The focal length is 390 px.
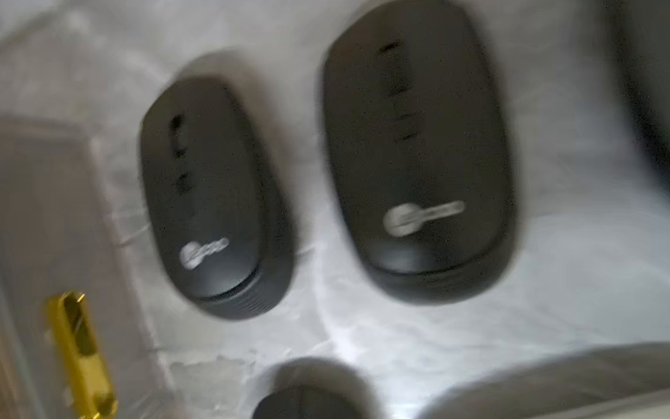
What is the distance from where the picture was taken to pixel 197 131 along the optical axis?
0.510 feet

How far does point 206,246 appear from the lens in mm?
150

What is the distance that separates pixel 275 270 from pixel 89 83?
0.450 feet

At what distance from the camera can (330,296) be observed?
0.172m

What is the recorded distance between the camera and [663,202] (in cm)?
14.5

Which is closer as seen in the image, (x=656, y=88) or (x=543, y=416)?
(x=656, y=88)

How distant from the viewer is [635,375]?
15.1 centimetres

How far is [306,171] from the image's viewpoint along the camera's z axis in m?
0.170

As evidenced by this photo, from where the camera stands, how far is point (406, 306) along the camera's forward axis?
0.165 metres

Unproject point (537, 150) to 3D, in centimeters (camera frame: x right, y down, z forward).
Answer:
(6.8, -1.8, 15.1)

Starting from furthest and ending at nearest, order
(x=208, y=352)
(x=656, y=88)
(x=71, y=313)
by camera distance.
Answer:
(x=208, y=352), (x=71, y=313), (x=656, y=88)

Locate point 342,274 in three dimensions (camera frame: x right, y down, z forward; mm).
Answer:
(2, 26, 170)

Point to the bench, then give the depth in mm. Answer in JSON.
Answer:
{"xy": [328, 331], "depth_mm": 173}

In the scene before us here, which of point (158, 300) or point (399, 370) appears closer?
point (399, 370)

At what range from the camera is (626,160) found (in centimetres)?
14.6

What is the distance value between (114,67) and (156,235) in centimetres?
8.8

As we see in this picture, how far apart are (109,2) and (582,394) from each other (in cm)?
25.6

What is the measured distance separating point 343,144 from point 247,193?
4.1 centimetres
